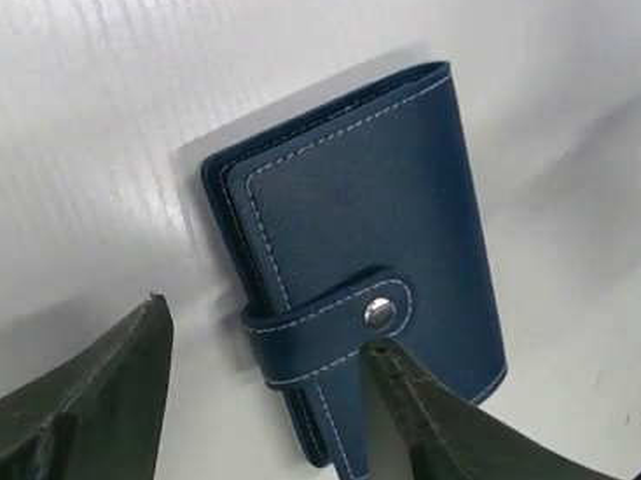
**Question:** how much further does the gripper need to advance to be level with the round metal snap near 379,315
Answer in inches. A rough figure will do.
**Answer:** Roughly 1in

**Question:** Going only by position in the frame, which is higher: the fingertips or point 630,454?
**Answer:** The fingertips

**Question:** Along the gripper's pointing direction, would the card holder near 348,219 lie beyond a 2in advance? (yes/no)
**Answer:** No

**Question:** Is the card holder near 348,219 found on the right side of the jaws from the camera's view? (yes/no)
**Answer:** Yes

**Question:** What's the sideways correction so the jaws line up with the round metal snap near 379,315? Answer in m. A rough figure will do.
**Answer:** 0.03m right

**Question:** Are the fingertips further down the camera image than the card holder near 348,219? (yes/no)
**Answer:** Yes

